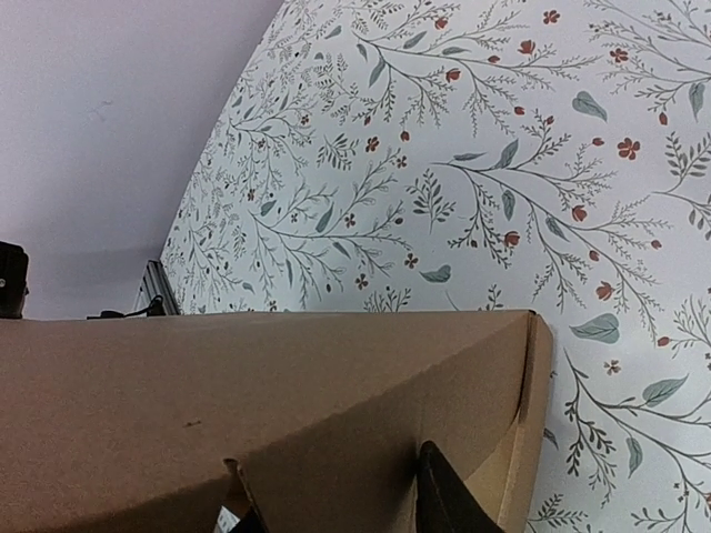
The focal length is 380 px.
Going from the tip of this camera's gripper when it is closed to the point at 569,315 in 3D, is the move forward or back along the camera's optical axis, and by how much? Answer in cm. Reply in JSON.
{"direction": "forward", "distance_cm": 13.0}

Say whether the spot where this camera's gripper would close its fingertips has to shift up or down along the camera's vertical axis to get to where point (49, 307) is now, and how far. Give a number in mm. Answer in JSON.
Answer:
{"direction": "down", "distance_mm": 38}

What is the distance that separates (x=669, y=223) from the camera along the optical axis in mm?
184

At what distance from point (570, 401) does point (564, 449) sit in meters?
0.03

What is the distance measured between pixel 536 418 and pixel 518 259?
11.1cm

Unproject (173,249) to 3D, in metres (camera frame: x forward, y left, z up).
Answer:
(0.657, 0.345, 0.028)

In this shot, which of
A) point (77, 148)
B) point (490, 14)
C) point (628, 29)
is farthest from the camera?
point (77, 148)

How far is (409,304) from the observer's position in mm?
308

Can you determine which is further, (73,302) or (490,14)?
(73,302)

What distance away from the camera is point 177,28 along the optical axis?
0.52 metres

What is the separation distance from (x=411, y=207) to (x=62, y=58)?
23.89 inches

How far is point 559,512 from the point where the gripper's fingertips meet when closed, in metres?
0.21

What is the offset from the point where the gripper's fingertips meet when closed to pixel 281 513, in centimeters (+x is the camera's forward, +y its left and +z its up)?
(-3.7, 1.5, 0.9)

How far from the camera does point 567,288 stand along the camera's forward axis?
0.744 ft

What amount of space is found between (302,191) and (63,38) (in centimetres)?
49.8

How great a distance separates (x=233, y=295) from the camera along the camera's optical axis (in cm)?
48.6

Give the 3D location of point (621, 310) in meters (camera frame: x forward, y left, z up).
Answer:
(0.200, -0.168, -0.029)

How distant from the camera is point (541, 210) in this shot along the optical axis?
246 mm

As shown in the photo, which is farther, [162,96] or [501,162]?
[162,96]

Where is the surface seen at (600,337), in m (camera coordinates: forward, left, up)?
(0.207, -0.157, -0.047)

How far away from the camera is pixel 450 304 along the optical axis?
28.4 centimetres

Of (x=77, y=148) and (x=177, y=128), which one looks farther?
(x=177, y=128)

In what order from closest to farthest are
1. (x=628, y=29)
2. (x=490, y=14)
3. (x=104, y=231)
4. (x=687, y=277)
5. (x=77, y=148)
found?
(x=687, y=277) → (x=628, y=29) → (x=490, y=14) → (x=77, y=148) → (x=104, y=231)

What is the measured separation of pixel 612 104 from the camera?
0.704 ft

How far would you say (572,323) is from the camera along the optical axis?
22.1 centimetres

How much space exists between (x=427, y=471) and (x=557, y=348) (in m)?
0.19

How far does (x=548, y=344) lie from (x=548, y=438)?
0.07 m
